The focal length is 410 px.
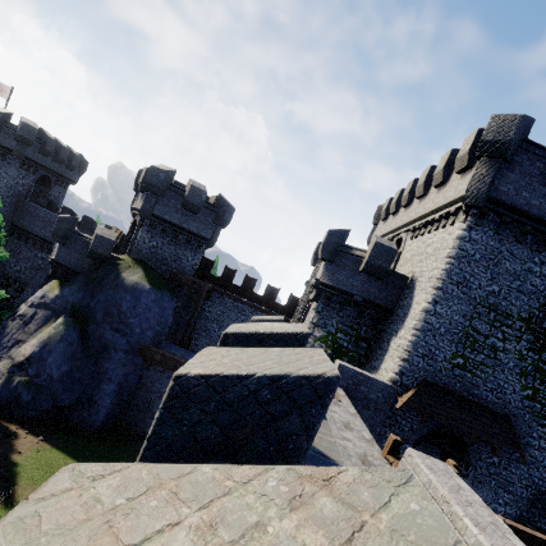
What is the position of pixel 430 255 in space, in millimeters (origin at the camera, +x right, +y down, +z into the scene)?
(8088, -805, 21613)

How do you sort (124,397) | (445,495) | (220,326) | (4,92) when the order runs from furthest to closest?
(4,92), (220,326), (124,397), (445,495)

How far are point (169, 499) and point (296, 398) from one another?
2.00 metres

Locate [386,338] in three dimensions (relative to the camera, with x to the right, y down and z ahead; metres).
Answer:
(6.18, 3.65, 22.23)

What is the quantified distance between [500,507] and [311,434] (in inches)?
826

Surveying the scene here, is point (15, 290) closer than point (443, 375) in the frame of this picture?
No

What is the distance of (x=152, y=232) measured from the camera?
3068 cm

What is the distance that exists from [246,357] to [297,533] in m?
2.81

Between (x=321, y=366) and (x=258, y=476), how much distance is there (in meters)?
2.08

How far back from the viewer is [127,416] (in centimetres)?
2657

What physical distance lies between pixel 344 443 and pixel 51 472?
53.7 ft

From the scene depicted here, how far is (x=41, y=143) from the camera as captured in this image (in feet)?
132

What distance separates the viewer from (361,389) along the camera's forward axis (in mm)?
18609

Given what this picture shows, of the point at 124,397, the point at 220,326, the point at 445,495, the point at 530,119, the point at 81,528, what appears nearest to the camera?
the point at 81,528

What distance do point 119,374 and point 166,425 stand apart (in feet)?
82.2

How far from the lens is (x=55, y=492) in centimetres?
125

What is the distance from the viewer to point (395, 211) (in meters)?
32.4

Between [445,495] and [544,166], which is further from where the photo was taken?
[544,166]

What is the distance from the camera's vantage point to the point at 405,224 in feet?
92.2

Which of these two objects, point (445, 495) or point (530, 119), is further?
point (530, 119)

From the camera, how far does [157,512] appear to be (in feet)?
3.76

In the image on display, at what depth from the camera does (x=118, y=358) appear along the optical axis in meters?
26.0

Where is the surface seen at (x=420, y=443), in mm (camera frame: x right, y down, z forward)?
(7127, 8322, 19244)
